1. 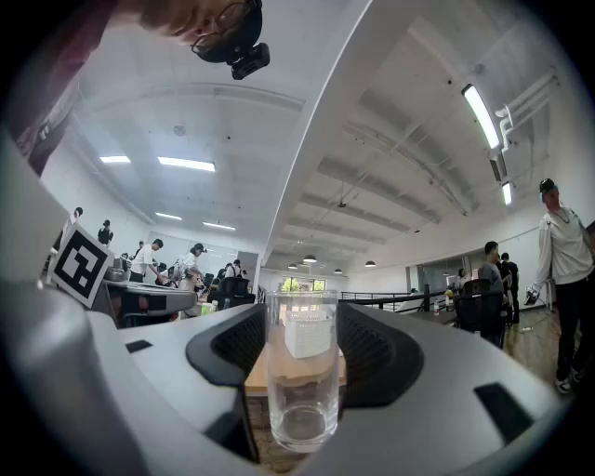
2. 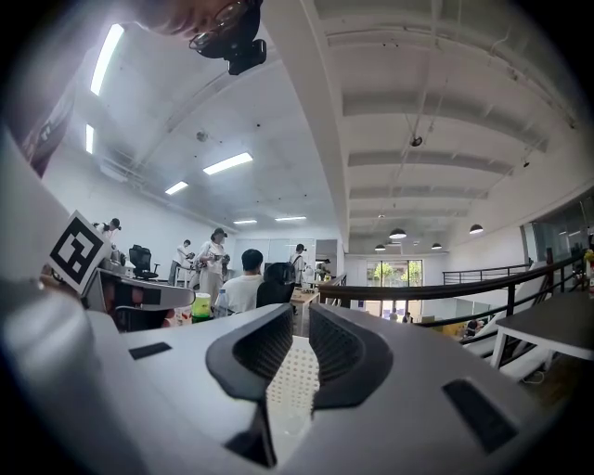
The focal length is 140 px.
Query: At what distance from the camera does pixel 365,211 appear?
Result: Approx. 5.16 m.
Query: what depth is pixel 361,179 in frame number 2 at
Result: Approx. 3.63 m.
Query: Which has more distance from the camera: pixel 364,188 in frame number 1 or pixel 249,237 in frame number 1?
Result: Pixel 249,237 in frame number 1.
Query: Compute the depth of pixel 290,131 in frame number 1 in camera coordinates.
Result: Approx. 2.16 m.
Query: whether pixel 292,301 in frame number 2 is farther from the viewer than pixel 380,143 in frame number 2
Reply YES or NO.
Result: NO.
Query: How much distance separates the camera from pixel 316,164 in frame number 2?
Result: Approx. 3.27 m.
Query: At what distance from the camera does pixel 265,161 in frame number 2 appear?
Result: Approx. 3.23 m.
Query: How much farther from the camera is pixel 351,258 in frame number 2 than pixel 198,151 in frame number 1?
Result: 3.37 m.
